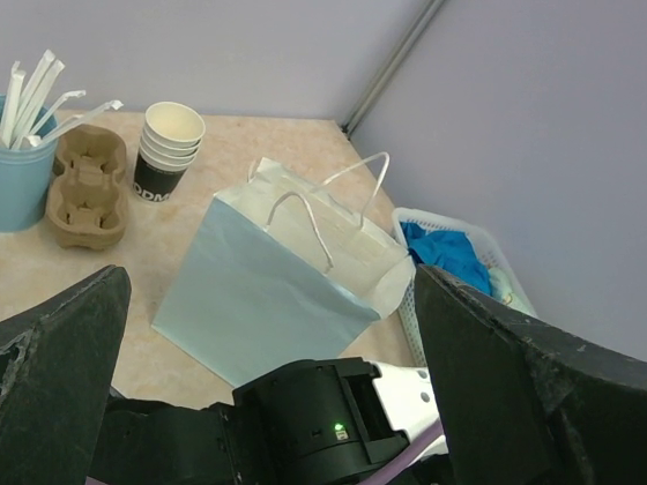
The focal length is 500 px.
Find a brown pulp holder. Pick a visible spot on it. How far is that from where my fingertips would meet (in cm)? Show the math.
Where the fingertips would meet: pixel (270, 277), depth ≈ 14.9 cm
Brown pulp holder: pixel (87, 217), depth ≈ 72.0 cm
Ahead = object depth - fingertip depth = 72.0 - 14.9 = 57.1 cm
Right of the fingertips ≈ -26.5 cm
Down from the fingertips ≈ -1.2 cm
Distance = √(ahead² + right² + down²) = √(57.1² + (-26.5)² + (-1.2)²) = 63.0 cm
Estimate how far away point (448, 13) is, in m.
1.059
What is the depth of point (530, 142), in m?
0.939
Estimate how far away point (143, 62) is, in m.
0.897
